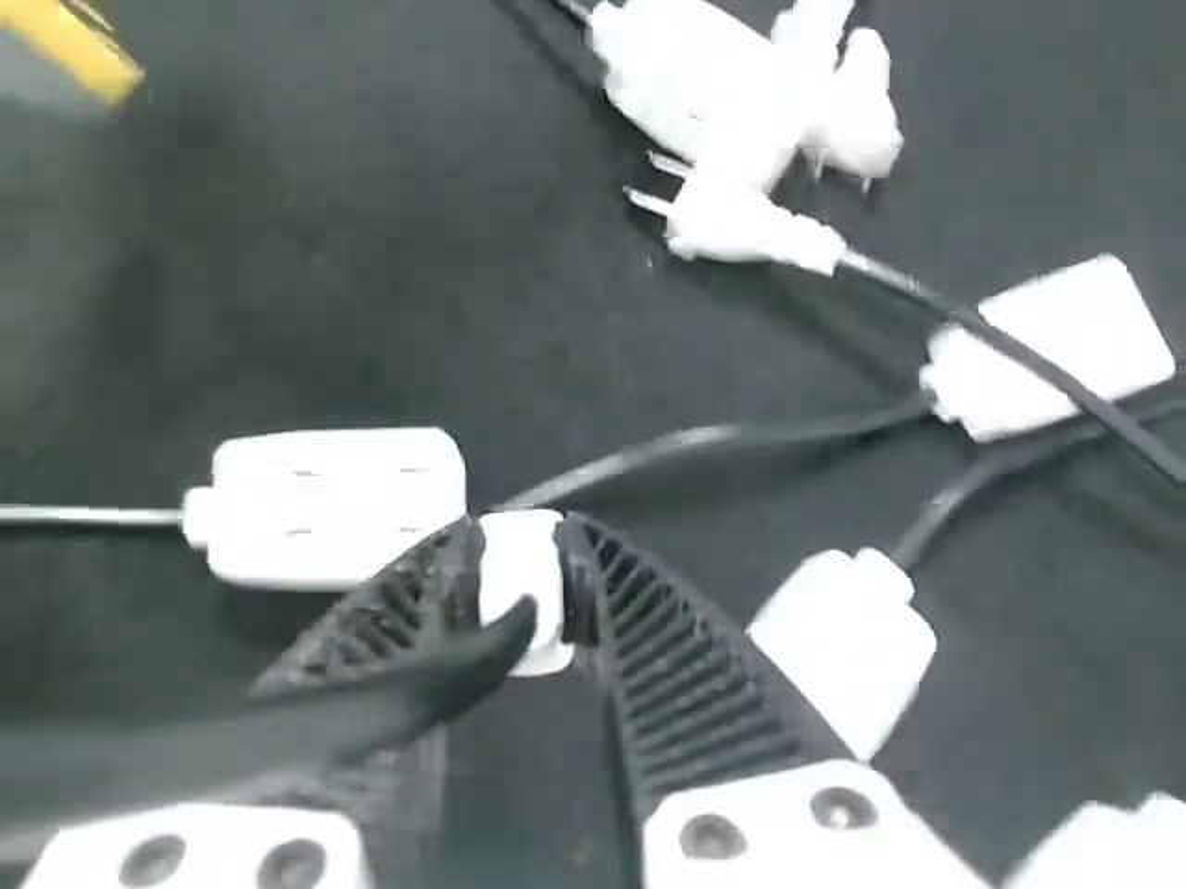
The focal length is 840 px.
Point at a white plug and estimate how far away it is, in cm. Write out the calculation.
Pixel: (521, 589)
Endpoints: (480, 597), (563, 590)
Size in pixels = sqrt((563 - 480)^2 + (597 - 590)^2) = 83 px
True size: about 1.2 cm
Distance = focal length * true size / size in pixels = 840 * 1.2 / 83 = 12.1 cm
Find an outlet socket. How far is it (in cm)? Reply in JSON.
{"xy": [336, 506], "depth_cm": 16.9}
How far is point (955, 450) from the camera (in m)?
0.214
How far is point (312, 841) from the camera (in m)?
0.072
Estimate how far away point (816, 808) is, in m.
0.078
